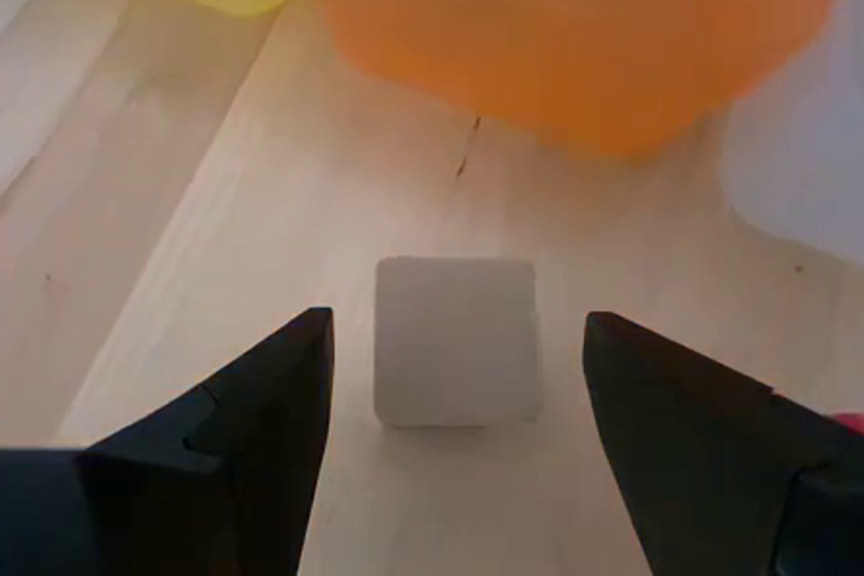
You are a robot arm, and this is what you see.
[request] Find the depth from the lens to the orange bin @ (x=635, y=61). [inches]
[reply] 5.5 in
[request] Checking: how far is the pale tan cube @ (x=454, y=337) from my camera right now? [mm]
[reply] 114 mm
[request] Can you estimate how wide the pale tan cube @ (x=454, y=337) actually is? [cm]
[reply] 3.0 cm
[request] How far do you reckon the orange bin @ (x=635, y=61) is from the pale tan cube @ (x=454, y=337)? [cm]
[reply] 7.5 cm
